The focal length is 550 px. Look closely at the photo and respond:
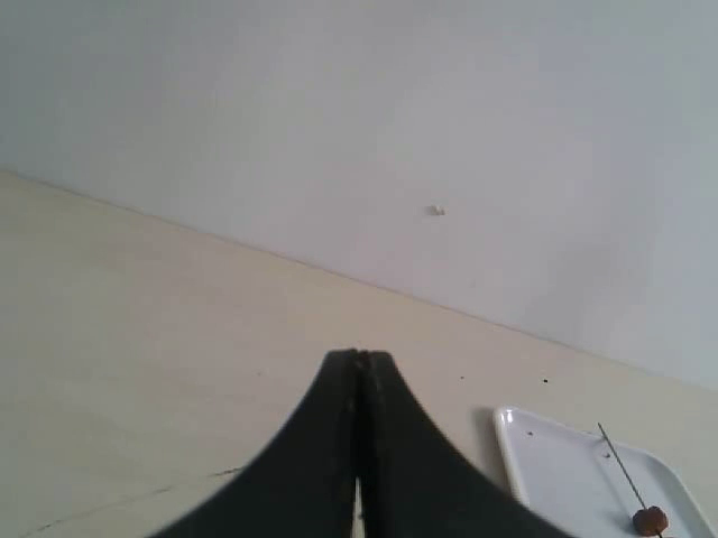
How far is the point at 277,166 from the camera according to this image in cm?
63.3

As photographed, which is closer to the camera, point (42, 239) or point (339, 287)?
point (42, 239)

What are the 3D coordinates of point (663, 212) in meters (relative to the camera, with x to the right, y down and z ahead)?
(0.357, -0.037, 0.649)

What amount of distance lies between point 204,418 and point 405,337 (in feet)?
0.893

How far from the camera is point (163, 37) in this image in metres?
0.570

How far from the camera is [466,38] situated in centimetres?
56.5

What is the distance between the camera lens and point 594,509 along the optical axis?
1.529 feet

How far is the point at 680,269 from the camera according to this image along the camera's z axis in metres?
0.683

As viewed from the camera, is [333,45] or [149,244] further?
[149,244]

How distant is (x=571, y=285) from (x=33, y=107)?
25.98 inches

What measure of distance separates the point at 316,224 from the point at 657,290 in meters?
0.434

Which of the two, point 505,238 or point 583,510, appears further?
point 505,238

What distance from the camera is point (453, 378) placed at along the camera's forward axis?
0.579 m

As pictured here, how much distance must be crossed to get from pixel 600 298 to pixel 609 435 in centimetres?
18.4

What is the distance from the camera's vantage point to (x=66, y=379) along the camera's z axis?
1.306ft

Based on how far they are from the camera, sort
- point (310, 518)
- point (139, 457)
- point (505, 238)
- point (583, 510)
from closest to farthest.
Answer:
point (310, 518), point (139, 457), point (583, 510), point (505, 238)

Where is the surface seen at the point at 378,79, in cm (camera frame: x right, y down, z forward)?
(2.3, -17.4, 58.5)

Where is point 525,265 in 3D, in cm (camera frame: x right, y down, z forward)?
(20.9, 2.6, 68.6)

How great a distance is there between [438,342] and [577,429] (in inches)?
6.55

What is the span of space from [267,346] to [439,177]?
0.904 feet

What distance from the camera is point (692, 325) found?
0.722 meters

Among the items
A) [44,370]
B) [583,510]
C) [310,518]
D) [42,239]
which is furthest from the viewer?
[42,239]

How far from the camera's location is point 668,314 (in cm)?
71.4
